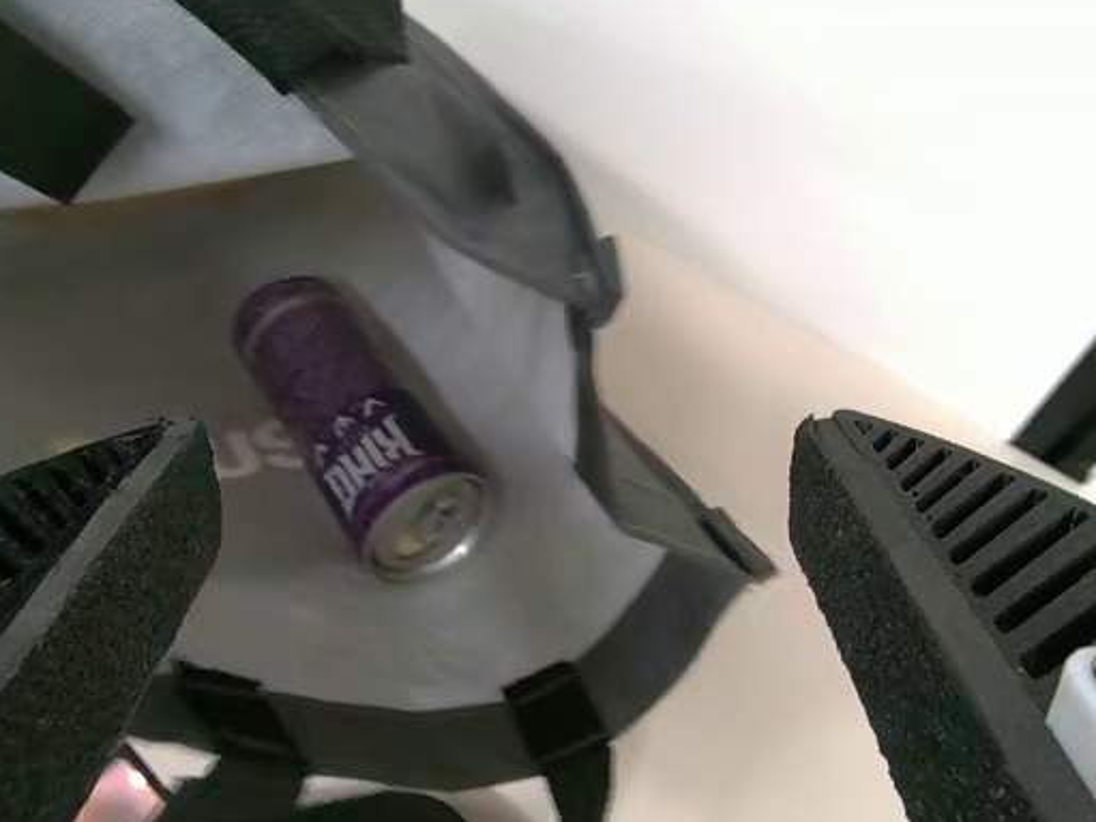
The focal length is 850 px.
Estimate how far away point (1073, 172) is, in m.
0.345
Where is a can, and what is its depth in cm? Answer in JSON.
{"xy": [359, 423], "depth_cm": 33.2}
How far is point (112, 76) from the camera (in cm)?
17.4
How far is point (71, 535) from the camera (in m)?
0.086
